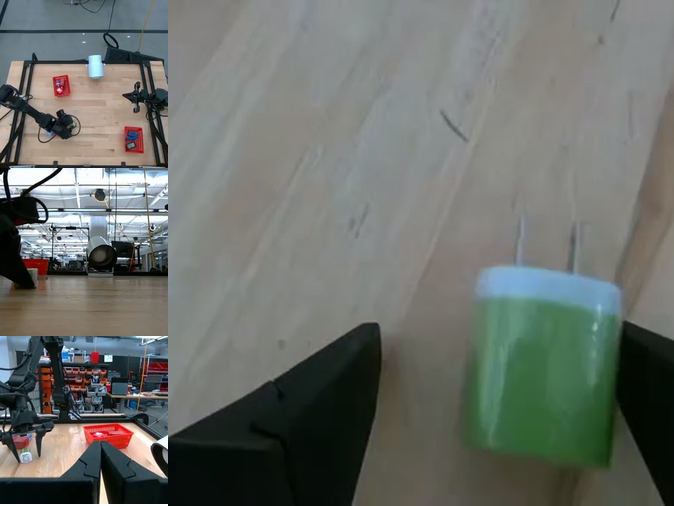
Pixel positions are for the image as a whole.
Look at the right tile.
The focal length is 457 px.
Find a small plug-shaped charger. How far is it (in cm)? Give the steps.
Pixel: (543, 361)
Opposite edges: (475, 335), (618, 347)
Size in pixels = sqrt((618 - 475)^2 + (347 - 335)^2) = 144 px
Real size ≈ 3.0 cm
Depth = focal length * real size / size in pixels = 457 * 3.0 / 144 = 9.5 cm
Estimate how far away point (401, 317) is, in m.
0.116
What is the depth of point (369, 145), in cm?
13.1
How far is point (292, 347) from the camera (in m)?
0.115
